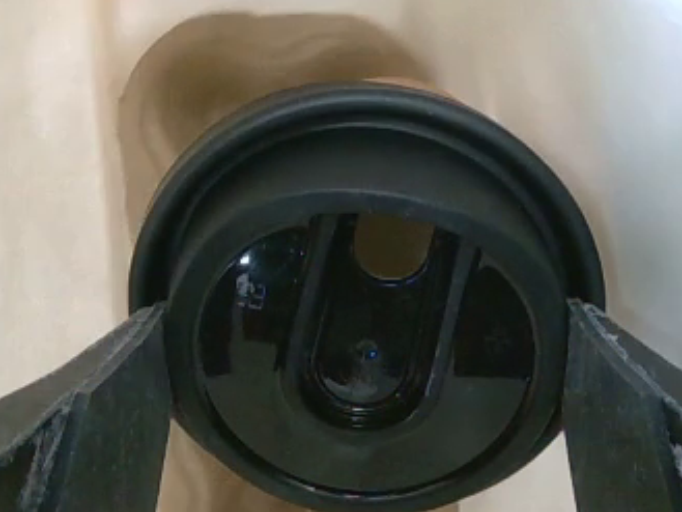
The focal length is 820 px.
Prompt: Tell me the distance between the camera and the takeout coffee located at (363, 287). Use a full sentence.
Response: From the lens, the takeout coffee located at (363, 287) is about 14.0 cm away.

Prompt: Guess how far the point at (150, 309) is from the lens. Use a full sentence.
Response: The distance from the camera to the point at (150, 309) is 14.3 cm.

Prompt: From this vantage point, how far off is the point at (183, 401)? Use a full sentence.
Response: The z-distance from the camera to the point at (183, 401) is 14.4 cm.

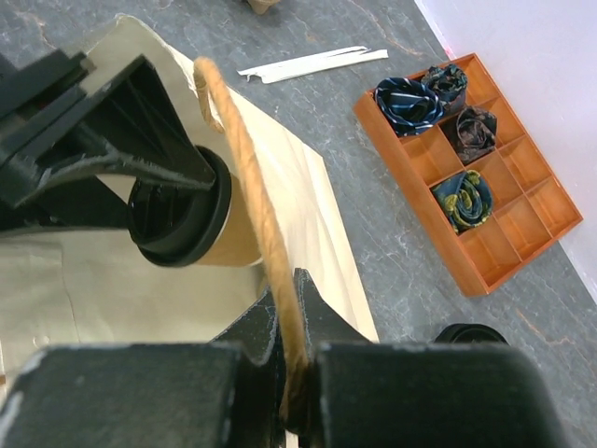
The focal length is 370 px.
Prompt: Tell me the distance between the camera and the black-lidded takeout coffee located at (238, 241). Use a full sentence.
Response: From the lens, the black-lidded takeout coffee located at (238, 241) is about 25.9 cm away.

Prompt: Guess how far the point at (506, 315) is from the lens. Use a full sentence.
Response: The distance from the camera to the point at (506, 315) is 57.1 cm.

Prompt: From this vantage point, how far off is the orange tray located at (490, 257)? Use a full sentence.
Response: The z-distance from the camera to the orange tray located at (490, 257) is 58.5 cm.

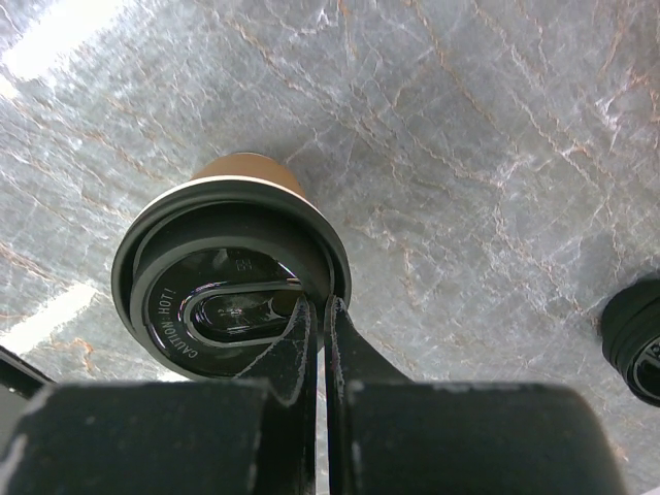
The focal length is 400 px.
Prompt: Tell me the distance between the camera and the point at (611, 150). Use a full sentence.
Response: From the lens, the point at (611, 150) is about 25.4 cm away.

Prompt: Guess how far the point at (89, 106) is from the lens. Use a full sentence.
Response: The distance from the camera to the point at (89, 106) is 20.4 cm.

Prompt: From this vantage point, how far off is the point at (460, 279)? Use a full sentence.
Response: The z-distance from the camera to the point at (460, 279) is 28.7 cm.

